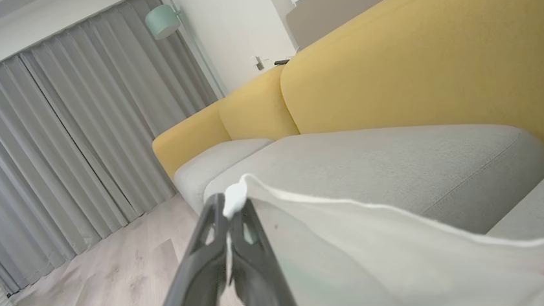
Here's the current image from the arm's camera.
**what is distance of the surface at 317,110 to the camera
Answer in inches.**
about 54.2in

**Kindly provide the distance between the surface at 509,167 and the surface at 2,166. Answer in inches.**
about 144.9in

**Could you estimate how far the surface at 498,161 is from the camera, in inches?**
about 24.1in

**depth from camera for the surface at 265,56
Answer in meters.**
about 2.164m

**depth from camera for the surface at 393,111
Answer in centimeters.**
about 101.8cm

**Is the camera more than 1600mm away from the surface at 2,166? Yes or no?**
yes

